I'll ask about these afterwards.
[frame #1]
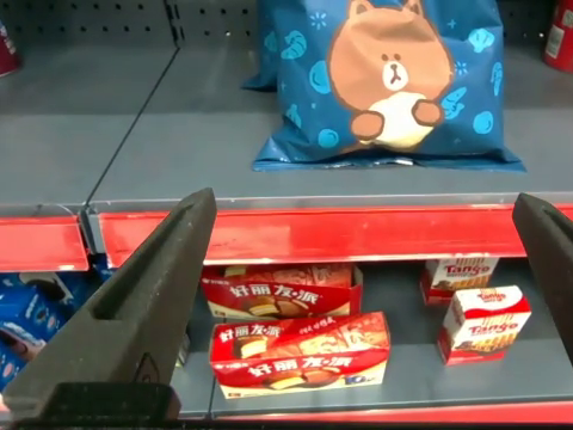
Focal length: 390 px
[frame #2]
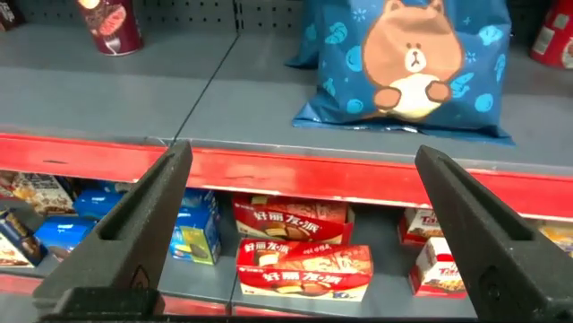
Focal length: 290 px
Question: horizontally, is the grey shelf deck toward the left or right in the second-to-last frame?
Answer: Left.

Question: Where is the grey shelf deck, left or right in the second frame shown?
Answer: Right.

